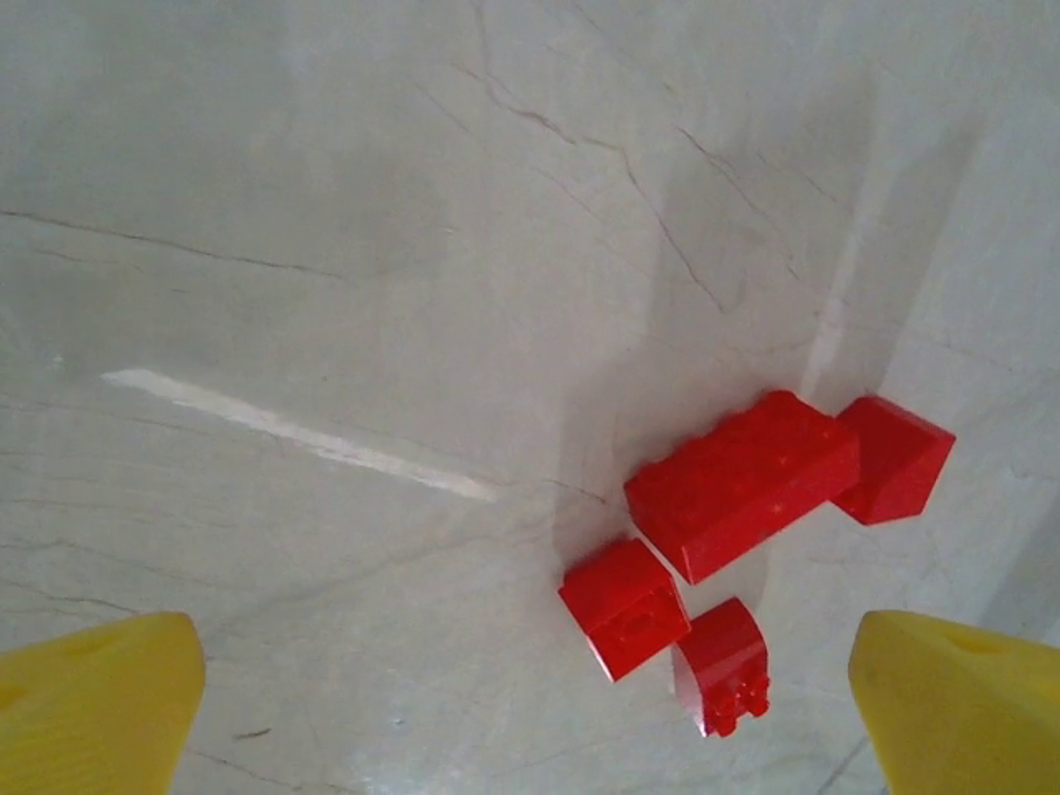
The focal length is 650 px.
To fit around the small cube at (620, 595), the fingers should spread 1.2 inches.
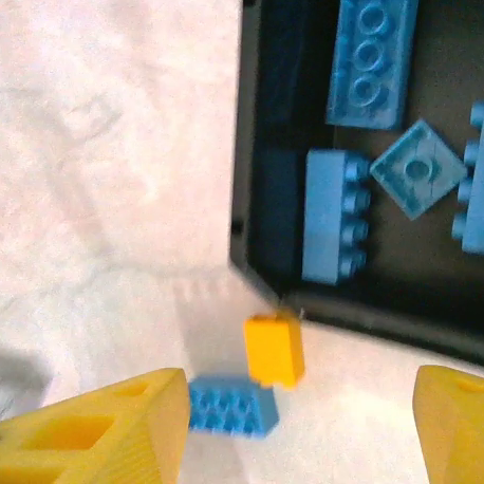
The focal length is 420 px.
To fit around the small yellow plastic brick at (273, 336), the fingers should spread 1.4 inches.
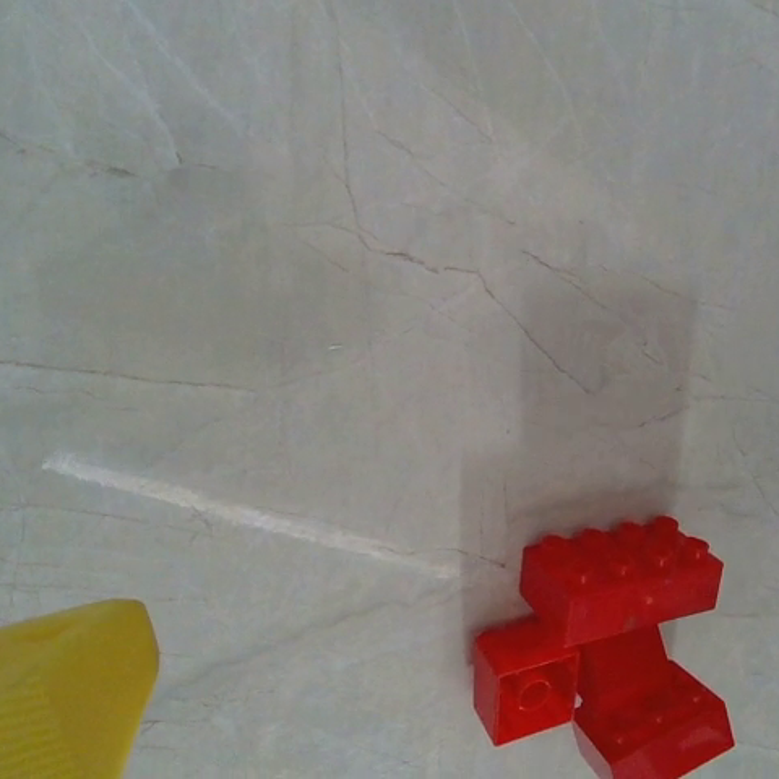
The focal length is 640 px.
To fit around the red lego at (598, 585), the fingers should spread 1.4 inches.
